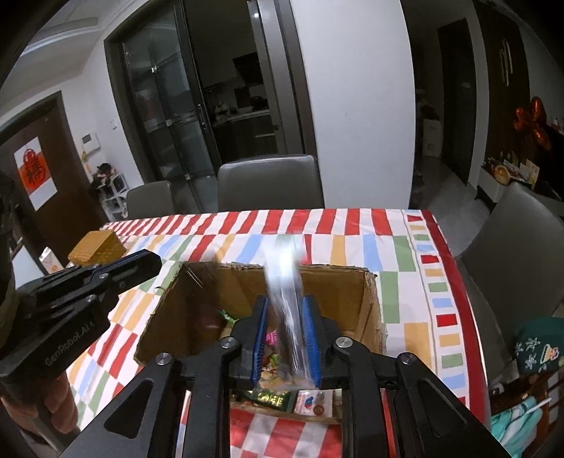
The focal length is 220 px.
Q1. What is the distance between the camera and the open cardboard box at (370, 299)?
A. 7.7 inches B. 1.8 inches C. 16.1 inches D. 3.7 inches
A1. A.

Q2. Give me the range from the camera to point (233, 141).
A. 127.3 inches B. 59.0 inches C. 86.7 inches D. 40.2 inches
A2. A.

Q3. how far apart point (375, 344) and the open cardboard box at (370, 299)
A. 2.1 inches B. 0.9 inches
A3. A.

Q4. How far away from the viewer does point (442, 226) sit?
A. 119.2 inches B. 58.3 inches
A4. B.

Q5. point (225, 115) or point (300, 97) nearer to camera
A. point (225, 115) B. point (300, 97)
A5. B.

